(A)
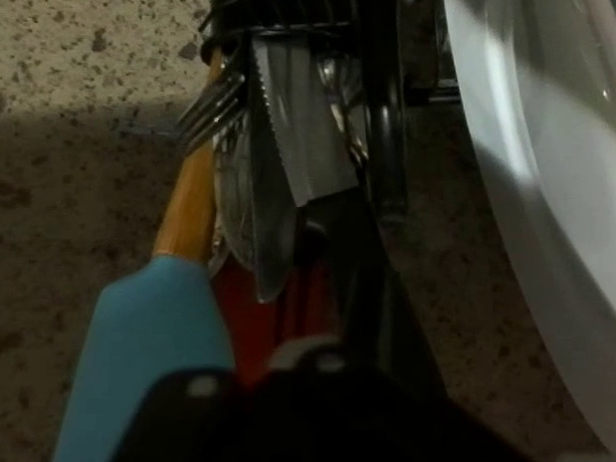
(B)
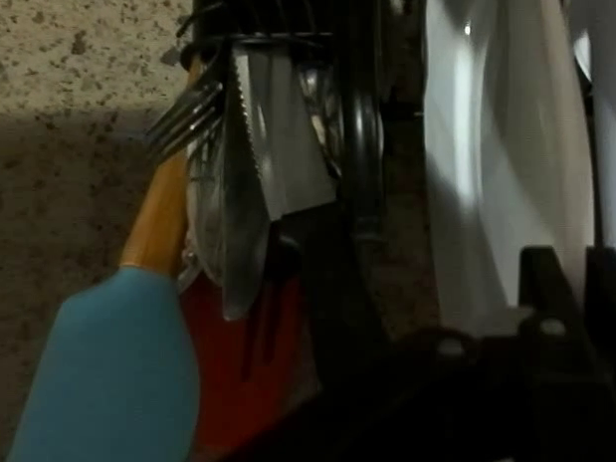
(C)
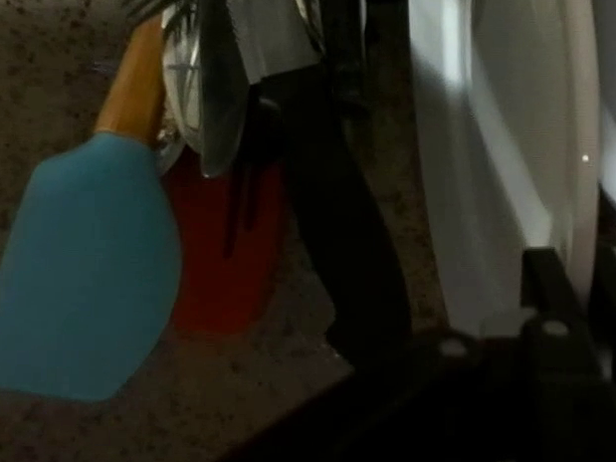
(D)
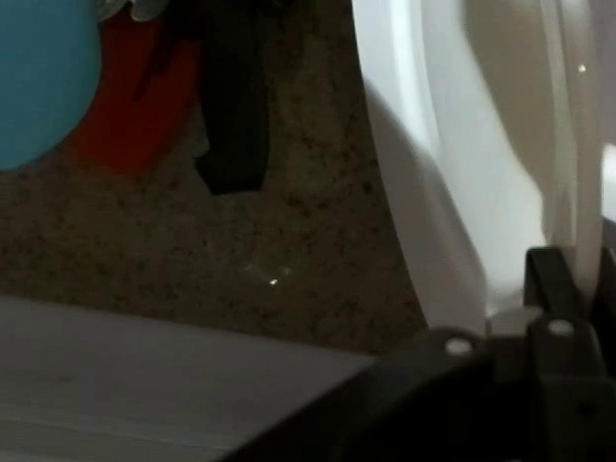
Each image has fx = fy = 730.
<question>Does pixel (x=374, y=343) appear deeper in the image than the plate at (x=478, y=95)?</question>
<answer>Yes.</answer>
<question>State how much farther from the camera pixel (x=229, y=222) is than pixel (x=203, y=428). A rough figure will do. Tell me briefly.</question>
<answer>72 millimetres, approximately.</answer>
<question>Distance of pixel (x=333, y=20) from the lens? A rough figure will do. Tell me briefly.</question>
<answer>About 457 millimetres from the camera.</answer>
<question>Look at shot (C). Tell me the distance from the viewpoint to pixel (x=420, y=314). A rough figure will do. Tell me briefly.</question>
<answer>Close to 380 millimetres.</answer>
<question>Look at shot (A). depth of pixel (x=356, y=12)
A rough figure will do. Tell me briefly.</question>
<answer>Somewhere near 217 millimetres.</answer>
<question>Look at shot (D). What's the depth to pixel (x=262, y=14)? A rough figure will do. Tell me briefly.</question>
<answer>Around 457 millimetres.</answer>
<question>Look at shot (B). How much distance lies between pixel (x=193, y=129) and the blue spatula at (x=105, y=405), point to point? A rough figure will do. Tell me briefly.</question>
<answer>About 115 millimetres, straight-line.</answer>
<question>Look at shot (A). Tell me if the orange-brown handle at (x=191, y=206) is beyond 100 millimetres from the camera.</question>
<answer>Yes.</answer>
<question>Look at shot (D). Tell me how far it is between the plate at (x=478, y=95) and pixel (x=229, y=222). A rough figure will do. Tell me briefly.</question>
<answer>They're about 273 millimetres apart.</answer>
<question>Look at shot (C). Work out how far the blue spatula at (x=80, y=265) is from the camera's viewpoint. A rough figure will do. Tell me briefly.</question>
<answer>272 millimetres from the camera.</answer>
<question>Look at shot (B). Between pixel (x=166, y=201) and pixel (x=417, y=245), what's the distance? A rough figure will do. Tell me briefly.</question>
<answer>Around 140 millimetres, point to point.</answer>
